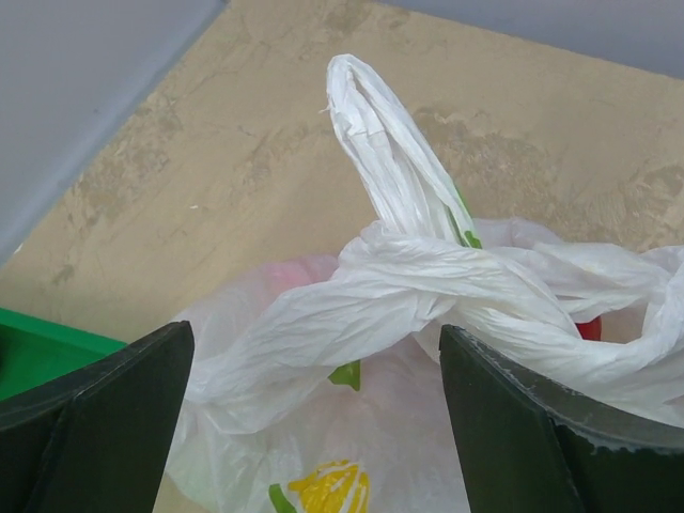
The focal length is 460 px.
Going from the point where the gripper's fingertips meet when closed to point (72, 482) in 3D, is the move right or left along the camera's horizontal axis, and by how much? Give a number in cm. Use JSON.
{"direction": "left", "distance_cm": 3.8}

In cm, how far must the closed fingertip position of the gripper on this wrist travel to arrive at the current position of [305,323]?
0.6

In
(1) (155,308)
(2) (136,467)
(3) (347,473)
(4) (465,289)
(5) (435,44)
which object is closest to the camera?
(2) (136,467)

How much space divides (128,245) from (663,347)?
0.405 metres

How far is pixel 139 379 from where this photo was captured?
0.107m

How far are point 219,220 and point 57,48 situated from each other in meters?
0.233

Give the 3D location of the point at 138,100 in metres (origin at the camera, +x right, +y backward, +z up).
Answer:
(-0.224, -0.502, 0.171)

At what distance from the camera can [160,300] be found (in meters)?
0.384

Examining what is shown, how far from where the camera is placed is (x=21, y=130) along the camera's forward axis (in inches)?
17.09

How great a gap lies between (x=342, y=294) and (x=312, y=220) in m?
0.244

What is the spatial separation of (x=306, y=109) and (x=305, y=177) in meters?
0.078

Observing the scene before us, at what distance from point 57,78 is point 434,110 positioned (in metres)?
0.364

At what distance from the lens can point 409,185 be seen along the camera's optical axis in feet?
0.578

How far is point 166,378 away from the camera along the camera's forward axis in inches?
4.84

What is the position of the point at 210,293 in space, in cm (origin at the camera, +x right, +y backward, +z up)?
(-10.9, -37.8, -3.0)

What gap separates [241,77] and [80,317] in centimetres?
28.0

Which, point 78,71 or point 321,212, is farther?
point 78,71

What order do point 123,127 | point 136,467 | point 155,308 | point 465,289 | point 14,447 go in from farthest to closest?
point 123,127 → point 155,308 → point 465,289 → point 136,467 → point 14,447

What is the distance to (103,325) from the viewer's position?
1.265 ft

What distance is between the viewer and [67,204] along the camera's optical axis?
0.450 m

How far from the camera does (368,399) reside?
0.734 feet

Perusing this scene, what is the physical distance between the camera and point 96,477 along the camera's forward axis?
0.287 ft

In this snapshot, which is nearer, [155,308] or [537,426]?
[537,426]

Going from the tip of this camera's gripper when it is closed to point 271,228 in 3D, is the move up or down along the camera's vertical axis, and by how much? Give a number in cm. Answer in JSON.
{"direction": "up", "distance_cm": 5.0}

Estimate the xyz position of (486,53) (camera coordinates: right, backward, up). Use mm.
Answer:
(134, -424, 187)

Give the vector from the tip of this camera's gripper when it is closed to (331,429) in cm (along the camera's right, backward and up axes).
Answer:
(0.4, -7.1, -5.7)

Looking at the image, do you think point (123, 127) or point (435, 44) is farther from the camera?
point (123, 127)
